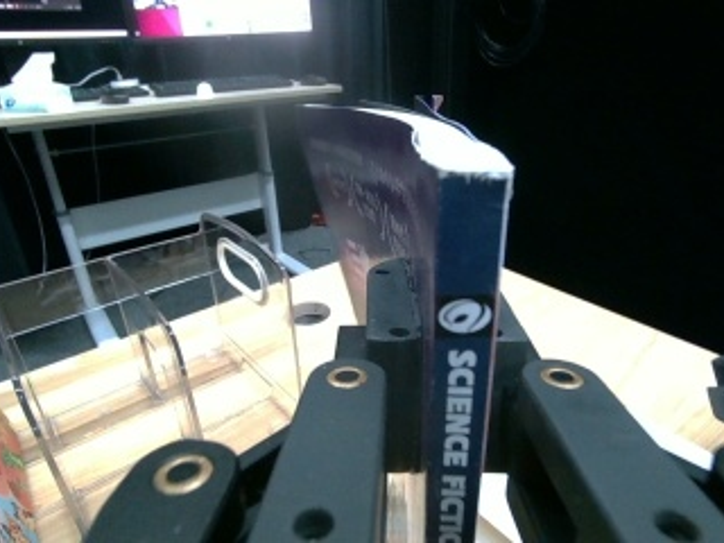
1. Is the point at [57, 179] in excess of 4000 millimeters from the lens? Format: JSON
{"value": false}
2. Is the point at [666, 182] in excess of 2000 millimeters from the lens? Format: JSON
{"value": false}
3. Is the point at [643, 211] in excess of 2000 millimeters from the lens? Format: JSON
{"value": false}
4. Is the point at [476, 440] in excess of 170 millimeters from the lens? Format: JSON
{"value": false}
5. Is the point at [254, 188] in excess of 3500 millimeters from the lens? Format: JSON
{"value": false}
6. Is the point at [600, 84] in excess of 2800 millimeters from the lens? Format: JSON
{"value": false}
